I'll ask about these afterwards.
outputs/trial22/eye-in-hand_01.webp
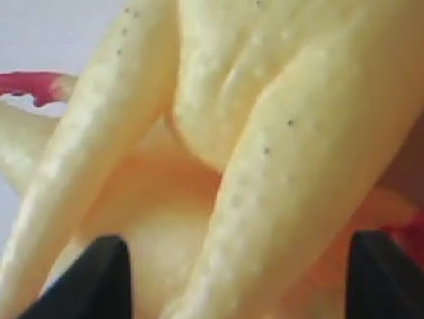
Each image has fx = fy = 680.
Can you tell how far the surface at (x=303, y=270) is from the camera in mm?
157 mm
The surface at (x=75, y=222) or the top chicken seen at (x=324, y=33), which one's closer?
the top chicken seen at (x=324, y=33)
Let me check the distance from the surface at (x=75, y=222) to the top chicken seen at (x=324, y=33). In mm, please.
84 mm
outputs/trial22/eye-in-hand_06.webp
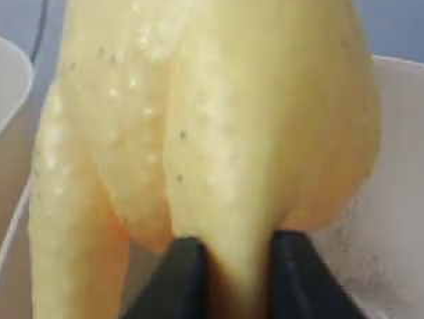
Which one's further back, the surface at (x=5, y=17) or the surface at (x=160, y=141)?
the surface at (x=5, y=17)
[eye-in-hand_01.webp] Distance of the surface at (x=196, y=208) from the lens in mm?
180 mm
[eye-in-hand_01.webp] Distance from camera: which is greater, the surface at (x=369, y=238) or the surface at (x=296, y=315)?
the surface at (x=296, y=315)
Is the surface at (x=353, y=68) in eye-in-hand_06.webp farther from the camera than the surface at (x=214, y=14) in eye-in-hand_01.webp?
nope
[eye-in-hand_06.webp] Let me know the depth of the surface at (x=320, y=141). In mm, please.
122 mm
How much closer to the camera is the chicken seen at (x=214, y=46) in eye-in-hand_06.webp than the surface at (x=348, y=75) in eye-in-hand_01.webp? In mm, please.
26 mm
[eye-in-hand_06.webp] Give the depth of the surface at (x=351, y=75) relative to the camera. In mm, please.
126 mm
